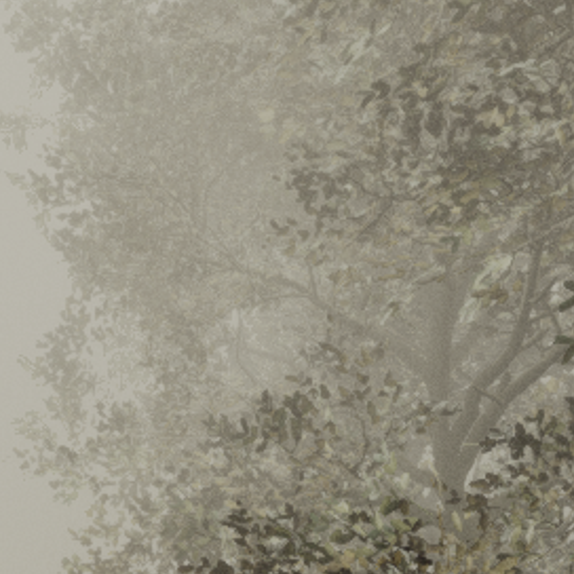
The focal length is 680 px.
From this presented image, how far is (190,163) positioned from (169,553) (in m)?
6.69

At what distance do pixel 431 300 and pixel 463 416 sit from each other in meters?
2.01

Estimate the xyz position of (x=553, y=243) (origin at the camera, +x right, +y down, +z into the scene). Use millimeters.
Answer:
(2743, -344, 8178)

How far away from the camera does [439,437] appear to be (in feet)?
33.0

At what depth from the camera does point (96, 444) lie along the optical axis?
1136cm

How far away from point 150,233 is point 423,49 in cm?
562

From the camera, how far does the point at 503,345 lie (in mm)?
12873

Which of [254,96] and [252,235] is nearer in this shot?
[254,96]

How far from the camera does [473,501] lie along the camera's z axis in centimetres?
641

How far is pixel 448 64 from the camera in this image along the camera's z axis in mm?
6132

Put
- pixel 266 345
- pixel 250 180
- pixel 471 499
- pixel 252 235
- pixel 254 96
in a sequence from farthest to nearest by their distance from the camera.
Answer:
pixel 266 345 → pixel 250 180 → pixel 252 235 → pixel 254 96 → pixel 471 499

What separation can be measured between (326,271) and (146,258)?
3567 millimetres

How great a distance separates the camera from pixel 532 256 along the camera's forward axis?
8339 millimetres

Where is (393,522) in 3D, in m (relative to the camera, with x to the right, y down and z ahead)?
(0.85, 1.93, 5.48)

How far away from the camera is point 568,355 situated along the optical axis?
557 cm

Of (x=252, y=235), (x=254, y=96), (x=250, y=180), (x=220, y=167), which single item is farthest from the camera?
(x=250, y=180)

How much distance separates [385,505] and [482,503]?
49.8 inches

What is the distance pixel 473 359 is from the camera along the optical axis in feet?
40.8

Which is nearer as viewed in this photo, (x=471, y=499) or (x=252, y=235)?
(x=471, y=499)

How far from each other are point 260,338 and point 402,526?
13.5 meters

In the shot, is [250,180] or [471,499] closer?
[471,499]

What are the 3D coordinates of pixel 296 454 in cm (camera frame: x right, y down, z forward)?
(15, 312, 1235)

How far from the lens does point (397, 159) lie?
6585mm
